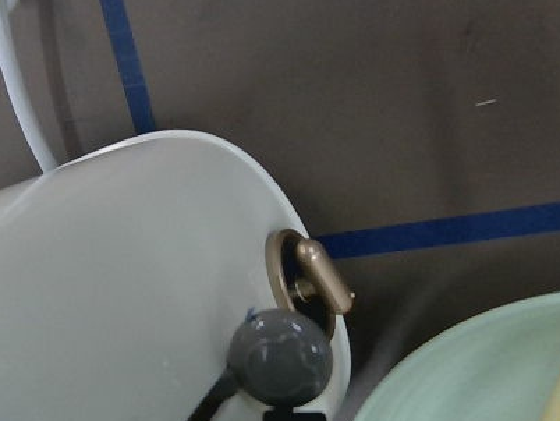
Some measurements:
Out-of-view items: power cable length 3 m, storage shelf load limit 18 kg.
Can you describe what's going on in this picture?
A white container with rounded corners sits on a dark brownish surface marked with strips of blue tape. A bronze-coloured metal fitting and a shiny grey ball are at the container's edge. Part of a pale green rounded object shows in the lower right corner.

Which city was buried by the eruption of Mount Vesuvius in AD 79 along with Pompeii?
Herculaneum was also buried by that eruption.

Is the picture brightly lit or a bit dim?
The picture looks a bit dim, with muted colours.

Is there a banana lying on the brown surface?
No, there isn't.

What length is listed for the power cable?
The power cable is listed as 3 m long.

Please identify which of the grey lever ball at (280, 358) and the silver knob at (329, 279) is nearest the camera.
The grey lever ball.

